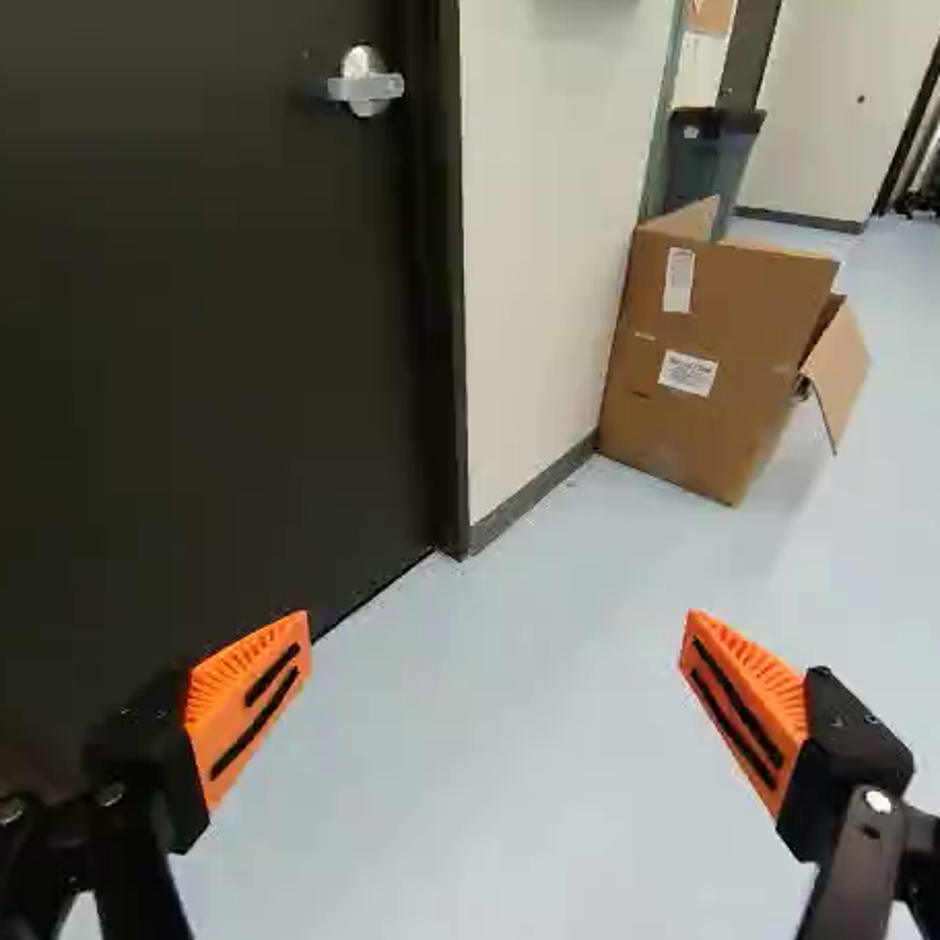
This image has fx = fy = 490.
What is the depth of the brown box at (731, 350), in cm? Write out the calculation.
Real span ≈ 66.7 cm
Endpoints: (679, 483), (771, 249)
Apparent span = √((771 - 679)² + (483 - 249)²) = 251 px
Distance = focal length × real span / apparent span = 490 × 66.7 / 251 = 130.2 cm
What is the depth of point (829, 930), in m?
0.08
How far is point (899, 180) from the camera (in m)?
4.64
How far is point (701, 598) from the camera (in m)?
1.20
